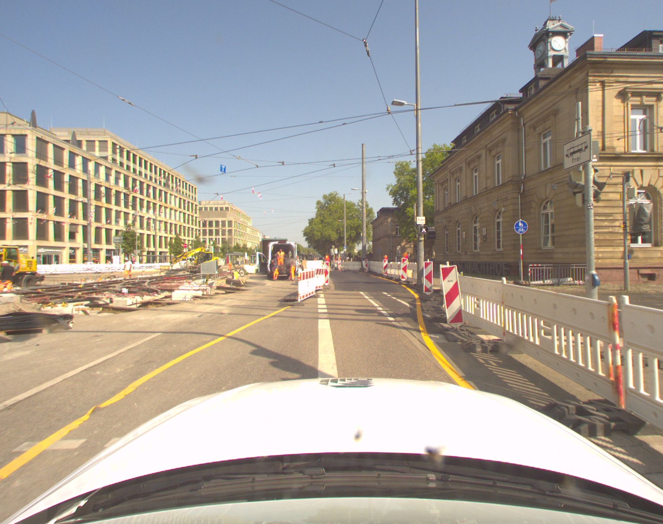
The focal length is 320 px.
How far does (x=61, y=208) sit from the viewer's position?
50.2 metres

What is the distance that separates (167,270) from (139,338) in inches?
1663

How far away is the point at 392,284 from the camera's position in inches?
601

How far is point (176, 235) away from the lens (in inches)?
2920

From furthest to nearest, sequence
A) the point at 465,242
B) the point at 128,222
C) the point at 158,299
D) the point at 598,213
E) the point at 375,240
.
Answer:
the point at 375,240 > the point at 128,222 > the point at 465,242 > the point at 598,213 > the point at 158,299

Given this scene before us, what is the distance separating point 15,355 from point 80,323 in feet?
8.47

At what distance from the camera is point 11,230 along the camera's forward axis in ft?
148

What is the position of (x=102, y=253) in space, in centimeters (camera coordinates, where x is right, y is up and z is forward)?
(-4044, 161, 5882)

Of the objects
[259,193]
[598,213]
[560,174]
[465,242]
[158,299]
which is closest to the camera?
[158,299]

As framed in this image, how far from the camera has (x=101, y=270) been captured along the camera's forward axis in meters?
38.6

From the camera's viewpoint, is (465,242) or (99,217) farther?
(99,217)

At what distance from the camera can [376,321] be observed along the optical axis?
722cm

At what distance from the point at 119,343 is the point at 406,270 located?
1283cm

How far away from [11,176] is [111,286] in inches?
1619

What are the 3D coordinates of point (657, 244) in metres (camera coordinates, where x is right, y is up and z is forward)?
(15.37, 0.82, 14.67)

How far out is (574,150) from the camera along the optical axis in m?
5.07

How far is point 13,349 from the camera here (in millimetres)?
5667

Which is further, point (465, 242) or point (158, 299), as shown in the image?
point (465, 242)

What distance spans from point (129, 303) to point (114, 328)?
5.62 metres

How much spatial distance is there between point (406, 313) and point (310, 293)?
429cm

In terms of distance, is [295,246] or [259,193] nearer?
[259,193]

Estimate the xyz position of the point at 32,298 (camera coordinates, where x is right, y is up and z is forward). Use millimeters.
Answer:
(-9727, -1183, 10915)

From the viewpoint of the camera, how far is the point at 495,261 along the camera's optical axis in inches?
824
